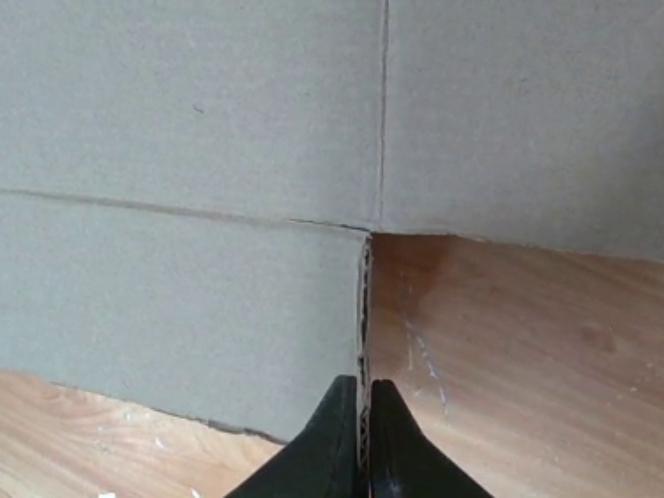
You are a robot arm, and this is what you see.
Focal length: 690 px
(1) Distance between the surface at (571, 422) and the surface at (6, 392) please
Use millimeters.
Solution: 199 millimeters
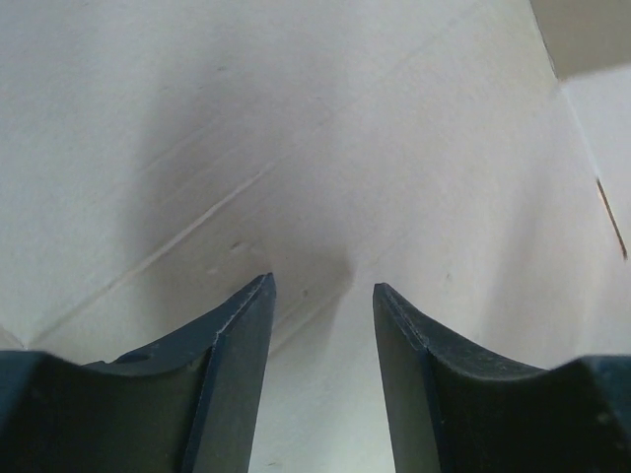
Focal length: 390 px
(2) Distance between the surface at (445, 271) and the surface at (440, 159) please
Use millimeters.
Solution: 52 millimeters
